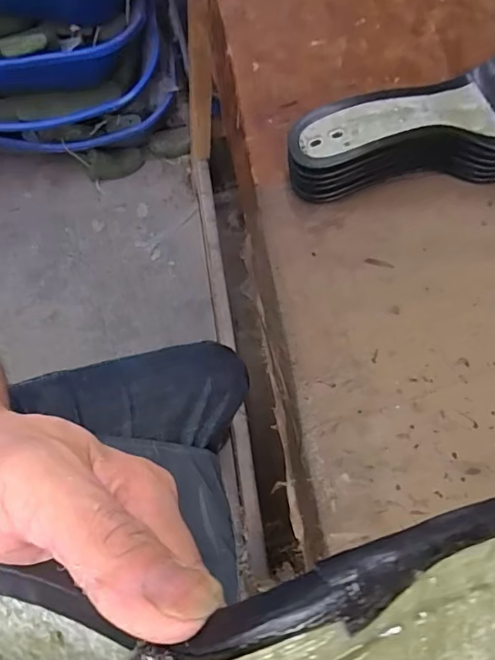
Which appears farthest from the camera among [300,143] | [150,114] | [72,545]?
[150,114]

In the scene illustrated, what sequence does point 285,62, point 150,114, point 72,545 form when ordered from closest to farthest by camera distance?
1. point 72,545
2. point 285,62
3. point 150,114

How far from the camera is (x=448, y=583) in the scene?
0.324ft

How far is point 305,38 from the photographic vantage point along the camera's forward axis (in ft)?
1.777

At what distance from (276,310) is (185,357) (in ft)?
0.759

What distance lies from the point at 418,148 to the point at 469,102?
0.065 meters

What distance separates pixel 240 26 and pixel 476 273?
35.3 cm

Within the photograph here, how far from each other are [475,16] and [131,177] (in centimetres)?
90.9

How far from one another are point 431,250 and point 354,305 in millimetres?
87

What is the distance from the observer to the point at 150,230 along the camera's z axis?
124.8 centimetres

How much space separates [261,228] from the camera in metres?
0.451

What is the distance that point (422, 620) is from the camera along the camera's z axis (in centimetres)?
9.7

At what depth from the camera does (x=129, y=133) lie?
118.6 centimetres

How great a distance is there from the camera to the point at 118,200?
4.163 feet

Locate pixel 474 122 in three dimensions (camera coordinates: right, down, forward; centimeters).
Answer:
(17.8, -16.4, 43.9)

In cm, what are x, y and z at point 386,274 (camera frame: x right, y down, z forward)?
(11.2, -4.3, 43.4)

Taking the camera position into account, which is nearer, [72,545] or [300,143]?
[72,545]

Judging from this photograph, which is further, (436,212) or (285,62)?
(285,62)

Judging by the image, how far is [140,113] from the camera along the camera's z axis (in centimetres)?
119.8

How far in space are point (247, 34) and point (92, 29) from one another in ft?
2.014

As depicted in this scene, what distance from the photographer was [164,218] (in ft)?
4.141

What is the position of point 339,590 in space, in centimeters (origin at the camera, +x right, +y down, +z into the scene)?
(1.7, 5.0, 9.1)
